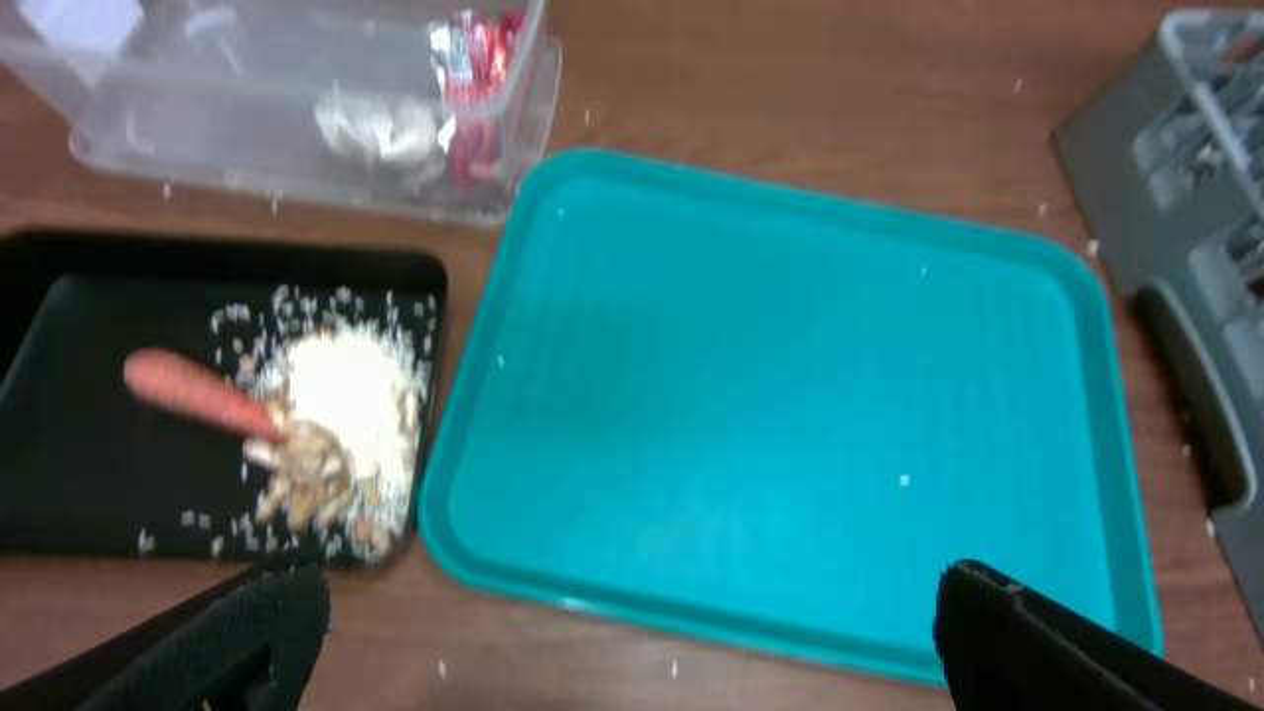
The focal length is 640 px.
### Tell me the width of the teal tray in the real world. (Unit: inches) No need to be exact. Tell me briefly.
16 in wide.

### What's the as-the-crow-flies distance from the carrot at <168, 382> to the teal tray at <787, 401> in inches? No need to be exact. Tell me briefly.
roughly 14 in

